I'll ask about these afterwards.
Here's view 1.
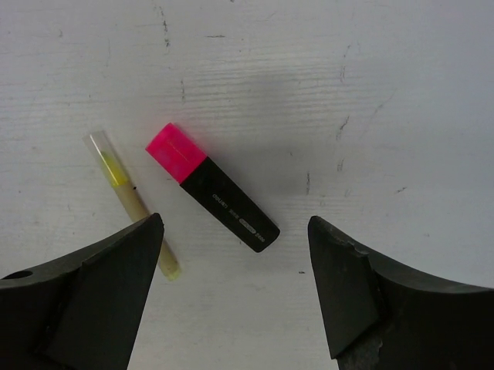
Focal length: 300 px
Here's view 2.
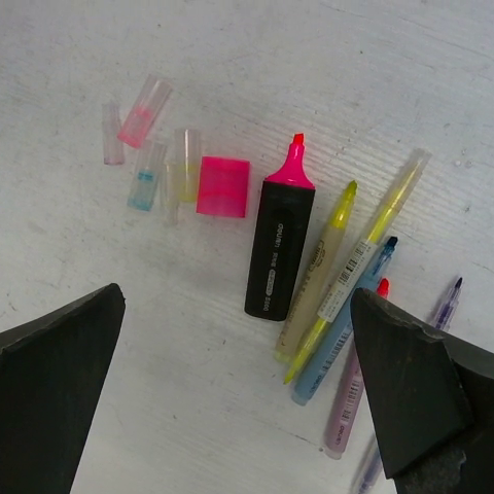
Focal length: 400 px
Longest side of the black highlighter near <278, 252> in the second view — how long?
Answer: Somewhere around 99 millimeters.
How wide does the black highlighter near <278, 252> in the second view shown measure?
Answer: Probably around 26 millimeters.
